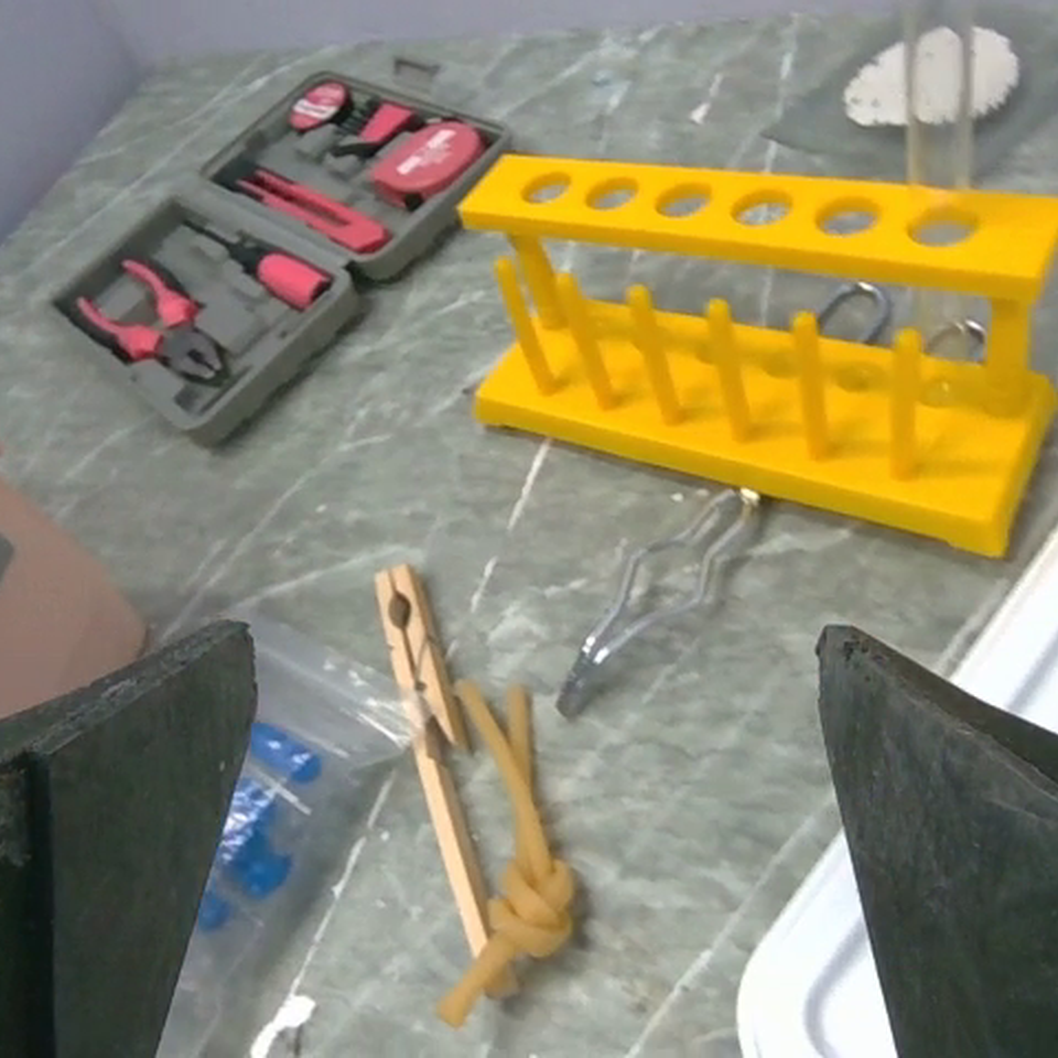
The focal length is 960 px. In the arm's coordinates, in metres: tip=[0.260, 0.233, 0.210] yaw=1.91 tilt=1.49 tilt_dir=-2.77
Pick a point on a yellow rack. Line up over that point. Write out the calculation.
Yellow rack: at (851, 446)
Going straight down, the gripper lands at: (750, 931)
Error right in the image ~ 0.060 m
Error up in the image ~ 0.163 m
Image right, in the arm's axes = (cos(yaw), sin(yaw)) = (cos(1.91), sin(1.91)) = (-0.333, 0.943)
Image up, in the arm's axes = (-sin(yaw), cos(yaw)) = (-0.943, -0.333)
Move = error right * image right + error up * image up = 0.060 * (-0.333, 0.943) + 0.163 * (-0.943, -0.333) = (-0.174, 0.002) m
Target = tip + move = (0.260, 0.233) + (-0.174, 0.002) = (0.086, 0.235) m
Length of the move = sqrt((-0.174)**2 + 0.002**2) = 0.174 m
Lined up to begin with (within 0.02 m)? 0.174 >= 0.02, so no
